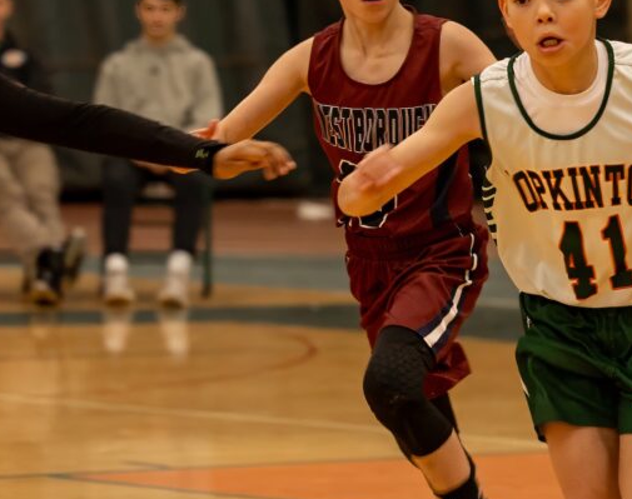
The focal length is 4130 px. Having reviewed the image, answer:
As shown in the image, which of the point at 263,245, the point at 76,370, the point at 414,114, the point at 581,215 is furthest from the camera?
the point at 263,245

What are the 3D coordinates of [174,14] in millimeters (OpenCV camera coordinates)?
(-687, -1143, 20067)

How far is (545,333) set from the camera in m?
7.40

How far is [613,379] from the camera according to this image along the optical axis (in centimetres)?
730

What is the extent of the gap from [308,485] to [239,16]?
18.9 meters

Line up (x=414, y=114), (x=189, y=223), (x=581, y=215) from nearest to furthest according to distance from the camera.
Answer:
(x=581, y=215) → (x=414, y=114) → (x=189, y=223)

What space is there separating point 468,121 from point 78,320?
11.6 m

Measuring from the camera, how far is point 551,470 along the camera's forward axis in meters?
12.3

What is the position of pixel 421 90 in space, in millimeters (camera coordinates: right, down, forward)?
(224, -339, 8822)

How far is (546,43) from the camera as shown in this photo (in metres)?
7.23

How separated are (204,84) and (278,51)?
10818 mm

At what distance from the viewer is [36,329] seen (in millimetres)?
18336

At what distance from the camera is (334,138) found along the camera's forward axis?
8.97m

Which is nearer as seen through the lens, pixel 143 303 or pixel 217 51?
pixel 143 303

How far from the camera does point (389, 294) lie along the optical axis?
29.0 feet

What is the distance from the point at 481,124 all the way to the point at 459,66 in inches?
57.2

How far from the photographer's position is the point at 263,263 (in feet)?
80.1

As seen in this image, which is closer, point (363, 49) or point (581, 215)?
point (581, 215)

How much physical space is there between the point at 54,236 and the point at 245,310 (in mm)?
996

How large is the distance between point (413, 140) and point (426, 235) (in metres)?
1.36

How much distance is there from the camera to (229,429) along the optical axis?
13.6 m

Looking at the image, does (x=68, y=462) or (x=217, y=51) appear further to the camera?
(x=217, y=51)

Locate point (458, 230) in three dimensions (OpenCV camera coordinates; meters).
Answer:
(0.31, -0.04, 8.89)
